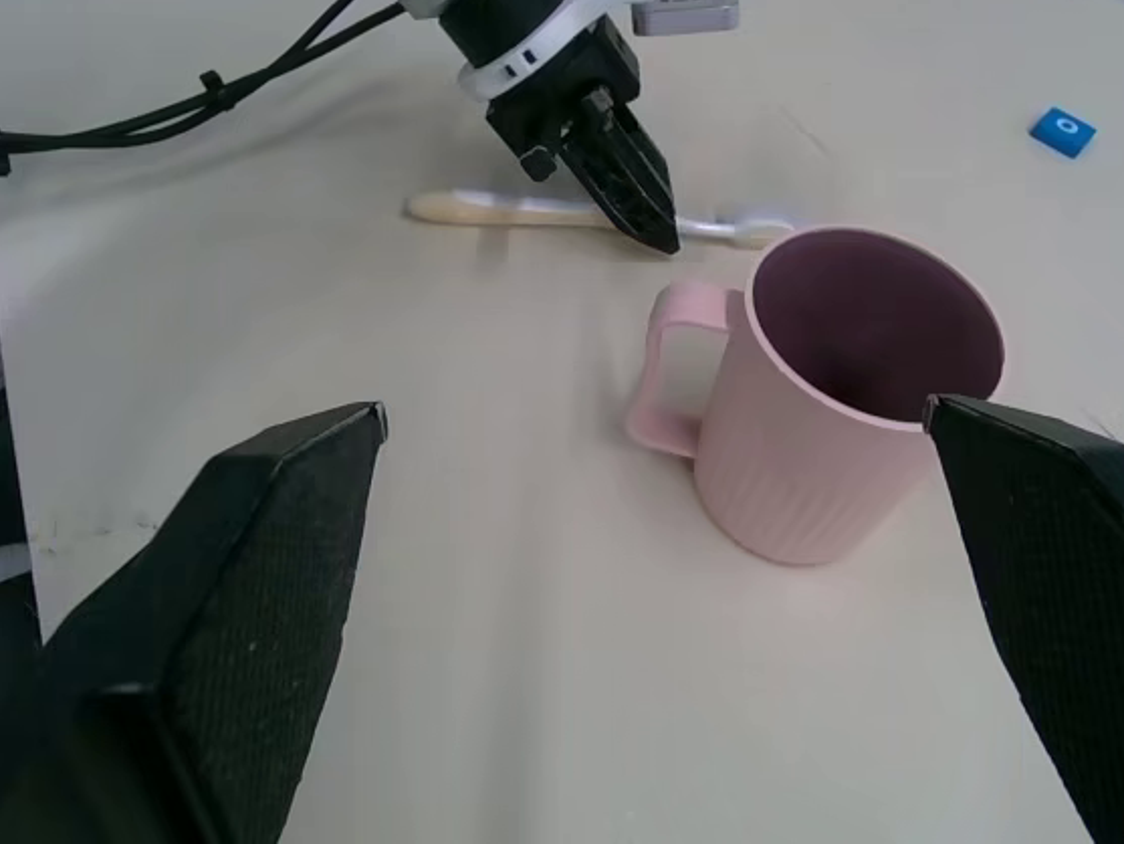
Compared to 3.4 cm, is the mug wider? -> yes
Let me know the length of the mug. -> About 11.0 cm, I think.
Tell me: the mug or the toothbrush, which is nearer the camera? -> The mug is closer to the camera.
How far apart are the toothbrush near x=461, y=206 and the mug near x=850, y=324 in real space, point to point? -> Around 19.4 cm.
